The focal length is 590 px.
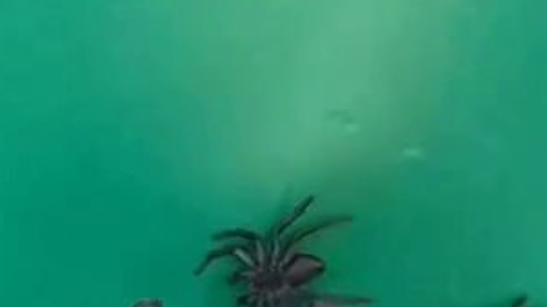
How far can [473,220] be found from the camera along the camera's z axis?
13.0cm

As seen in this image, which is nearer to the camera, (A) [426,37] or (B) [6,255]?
(B) [6,255]

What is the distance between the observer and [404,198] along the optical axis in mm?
126

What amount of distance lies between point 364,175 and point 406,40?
2.8 cm

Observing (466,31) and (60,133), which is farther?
(466,31)

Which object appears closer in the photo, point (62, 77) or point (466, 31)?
point (62, 77)

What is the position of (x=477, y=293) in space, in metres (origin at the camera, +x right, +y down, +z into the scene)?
(0.043, 0.030, 0.131)

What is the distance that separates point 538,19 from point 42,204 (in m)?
0.106

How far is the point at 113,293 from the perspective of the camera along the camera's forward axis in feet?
0.363

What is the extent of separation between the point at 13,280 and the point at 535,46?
115mm

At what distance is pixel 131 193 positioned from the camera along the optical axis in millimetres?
111

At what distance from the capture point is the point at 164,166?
0.371ft

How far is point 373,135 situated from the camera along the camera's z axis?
12.4 centimetres

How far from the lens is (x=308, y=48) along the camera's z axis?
12.0 centimetres

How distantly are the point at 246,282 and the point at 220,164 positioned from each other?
0.080ft

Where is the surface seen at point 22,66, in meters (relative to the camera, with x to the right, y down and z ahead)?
(-0.047, -0.016, 0.106)

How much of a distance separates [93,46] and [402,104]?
0.203 ft

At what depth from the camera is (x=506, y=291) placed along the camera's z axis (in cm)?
13.2

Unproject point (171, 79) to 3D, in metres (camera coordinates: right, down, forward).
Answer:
(-0.020, -0.014, 0.113)

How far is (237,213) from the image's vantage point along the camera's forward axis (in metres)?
0.117
